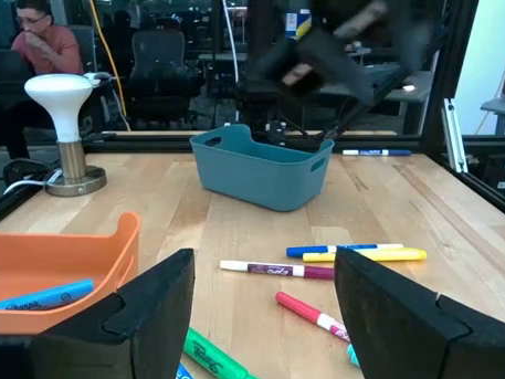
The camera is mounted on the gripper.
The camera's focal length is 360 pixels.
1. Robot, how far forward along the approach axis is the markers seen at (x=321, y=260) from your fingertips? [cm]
25.8 centimetres
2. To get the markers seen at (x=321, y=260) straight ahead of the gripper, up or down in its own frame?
down
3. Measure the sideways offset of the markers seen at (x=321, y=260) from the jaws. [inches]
3.3 inches right
